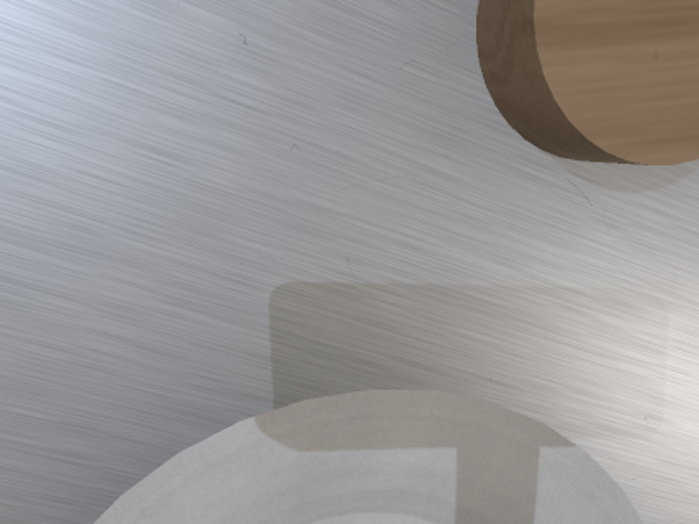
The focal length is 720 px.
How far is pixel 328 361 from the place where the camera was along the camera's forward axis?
156mm

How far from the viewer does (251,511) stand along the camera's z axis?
0.15 meters

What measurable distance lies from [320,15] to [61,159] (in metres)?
0.06

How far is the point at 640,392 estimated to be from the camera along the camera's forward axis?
0.18 metres

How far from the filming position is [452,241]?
15.8 cm

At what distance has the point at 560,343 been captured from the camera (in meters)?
0.17

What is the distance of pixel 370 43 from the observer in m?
0.15

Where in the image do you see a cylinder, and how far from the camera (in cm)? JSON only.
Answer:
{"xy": [642, 25], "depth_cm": 13.3}

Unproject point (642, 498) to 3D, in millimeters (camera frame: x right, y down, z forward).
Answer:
(75, 60, 183)

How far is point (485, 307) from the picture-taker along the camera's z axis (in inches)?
6.41

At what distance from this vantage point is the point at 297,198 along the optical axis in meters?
0.15

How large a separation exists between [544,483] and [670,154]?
7.5cm

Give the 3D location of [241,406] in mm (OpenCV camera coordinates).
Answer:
(-23, 31, 153)
